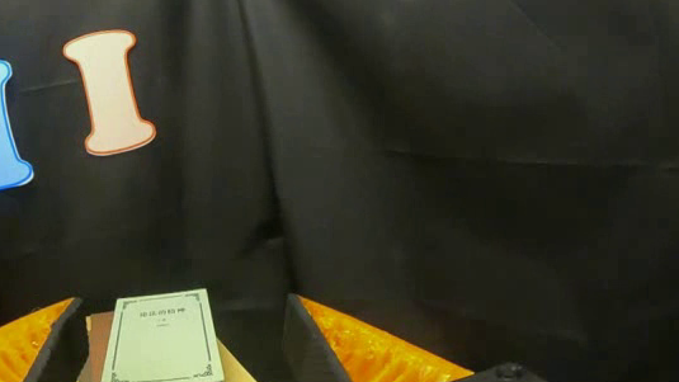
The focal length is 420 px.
I want to know how far the spot at (404, 36) is from the camera. I need it in cm.
roughly 68.5cm
Taking 40cm as the threshold, is the spot at (135, 31) beyond it from the camera?
yes
Can you tell how far the spot at (175, 17) is from the camera? I need it in cm.
roughly 72.6cm
Is the gap between the camera and the spot at (191, 26) smaller than 120cm?
yes
I want to know how far the spot at (31, 39) is from the spot at (404, 36). I need it in cm.
roughly 71.8cm
Can you tell how much farther the camera is from the spot at (142, 249) than from the spot at (128, 367)? I need it in cm.
roughly 31.3cm
Is the separation between the spot at (31, 39) and the camera under 40cm?
no
Estimate, in the real 3D scene, the distance from the spot at (175, 17) to the spot at (191, 26). I need it in cm.
roughly 4.1cm
